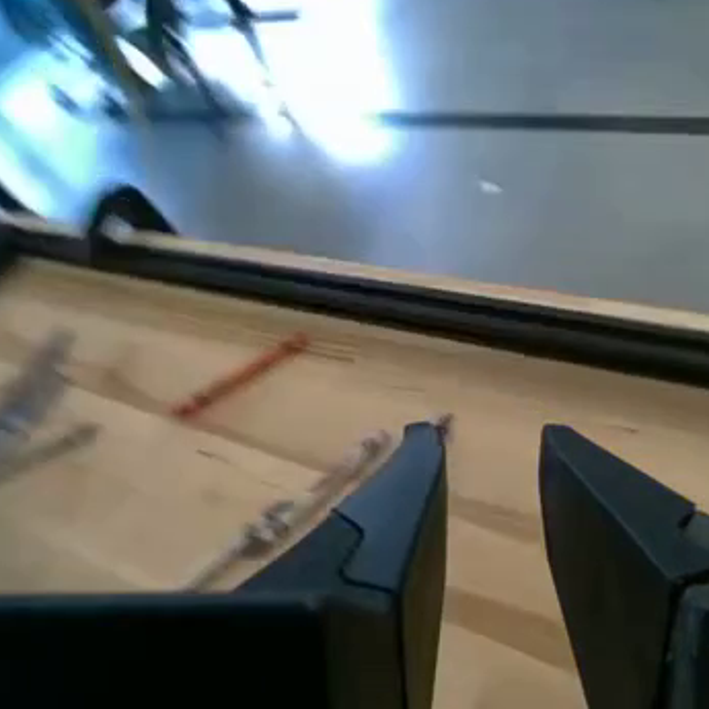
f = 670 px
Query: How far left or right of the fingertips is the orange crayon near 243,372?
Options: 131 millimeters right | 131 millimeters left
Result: 131 millimeters left
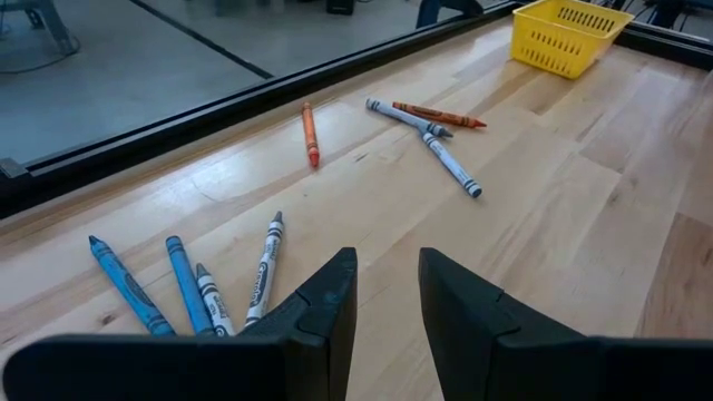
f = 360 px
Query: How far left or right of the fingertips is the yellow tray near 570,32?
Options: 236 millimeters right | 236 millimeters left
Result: 236 millimeters right
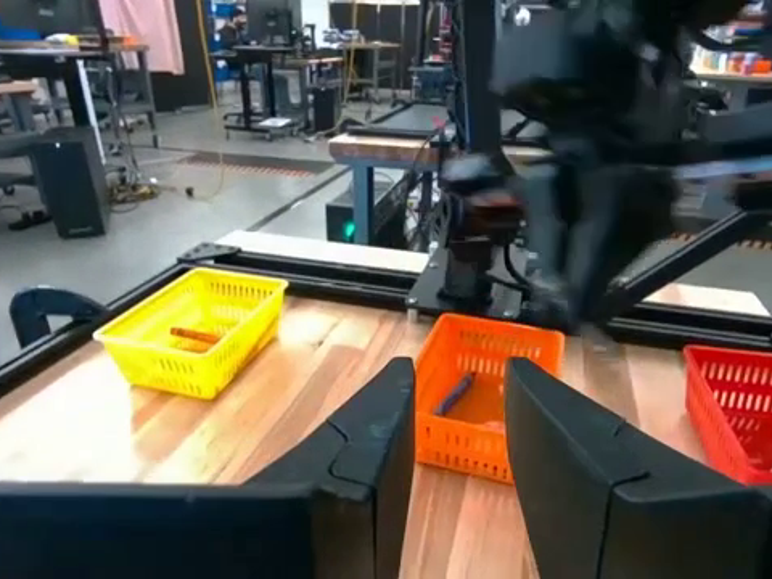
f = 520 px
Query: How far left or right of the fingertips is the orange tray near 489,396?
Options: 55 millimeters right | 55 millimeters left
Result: 55 millimeters right
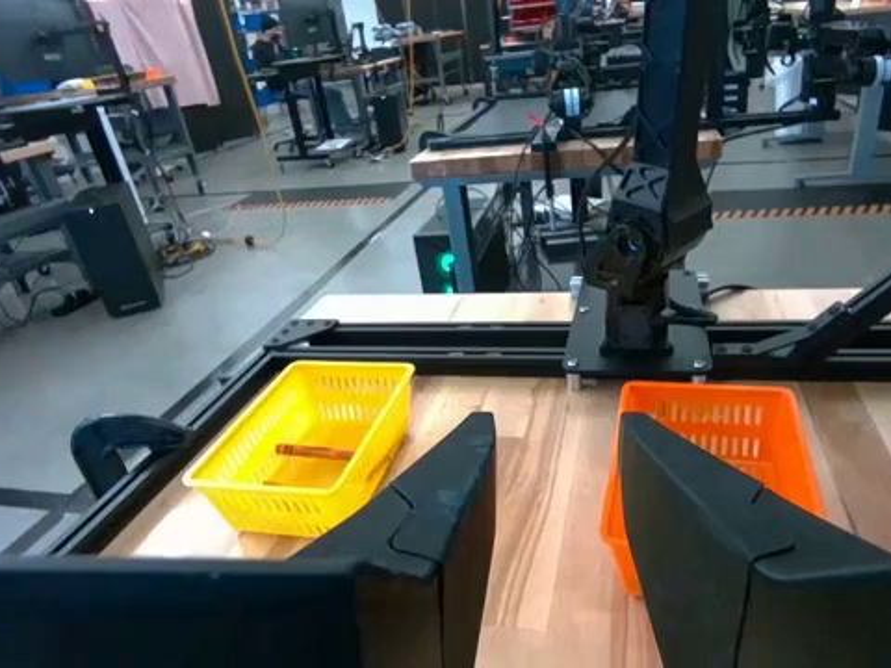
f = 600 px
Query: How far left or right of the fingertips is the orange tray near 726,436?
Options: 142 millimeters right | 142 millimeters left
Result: 142 millimeters right
